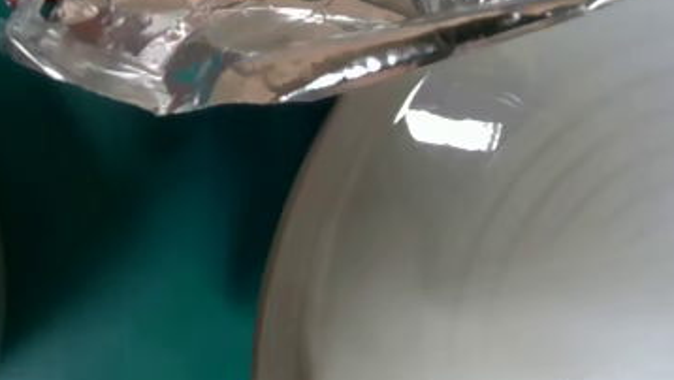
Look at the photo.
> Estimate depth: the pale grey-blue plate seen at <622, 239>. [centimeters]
12.7
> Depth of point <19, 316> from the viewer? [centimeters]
11.0
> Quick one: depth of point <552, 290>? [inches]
5.0
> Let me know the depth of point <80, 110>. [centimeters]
10.3
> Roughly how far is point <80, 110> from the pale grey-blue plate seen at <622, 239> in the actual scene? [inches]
4.2
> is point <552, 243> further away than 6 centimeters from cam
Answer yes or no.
Yes.
